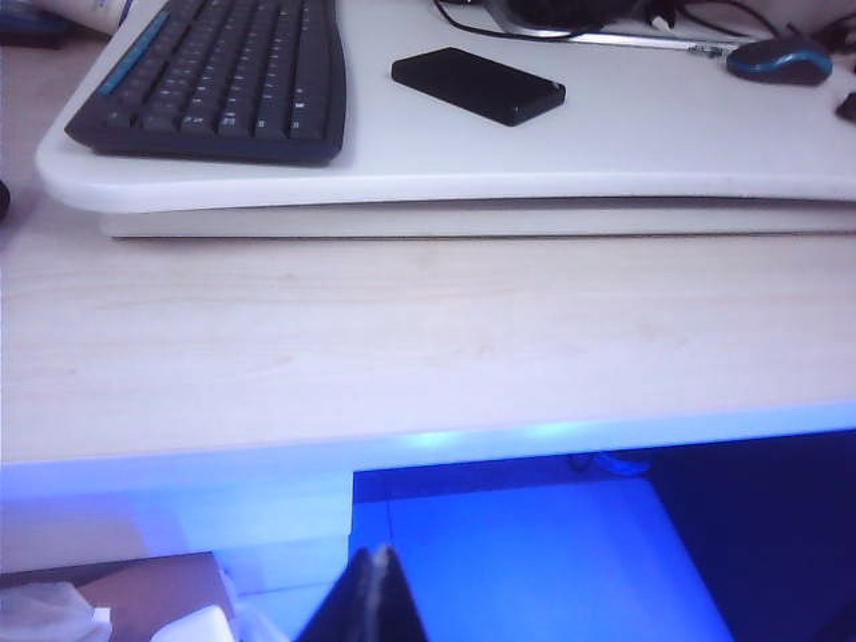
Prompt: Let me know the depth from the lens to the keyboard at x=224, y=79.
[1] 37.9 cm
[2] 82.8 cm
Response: [1]

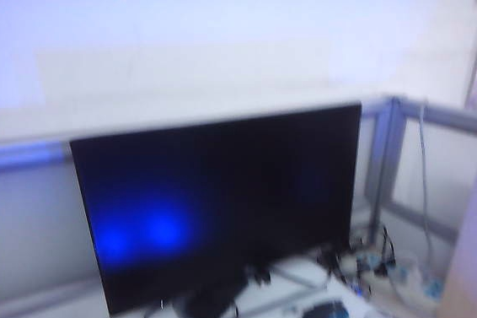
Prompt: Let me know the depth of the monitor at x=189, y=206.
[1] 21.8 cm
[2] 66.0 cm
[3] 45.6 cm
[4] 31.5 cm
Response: [2]

